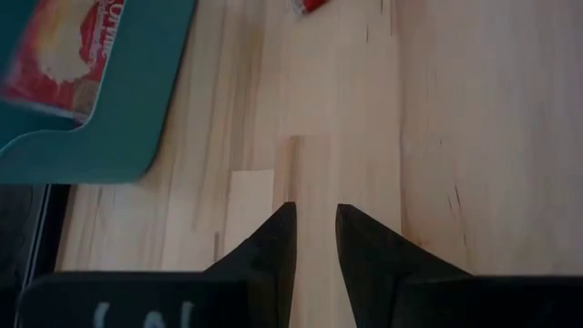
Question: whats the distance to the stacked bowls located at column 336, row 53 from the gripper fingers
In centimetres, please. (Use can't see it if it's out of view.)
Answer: can't see it

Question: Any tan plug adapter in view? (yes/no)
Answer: No.

